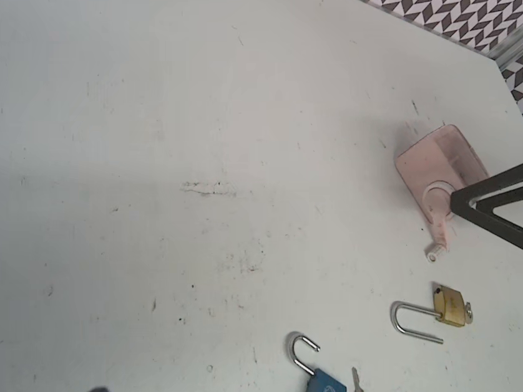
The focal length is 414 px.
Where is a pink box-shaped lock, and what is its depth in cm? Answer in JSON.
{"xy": [441, 163], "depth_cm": 40.4}
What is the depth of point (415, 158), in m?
0.423
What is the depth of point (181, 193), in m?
0.283
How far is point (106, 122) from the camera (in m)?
0.275
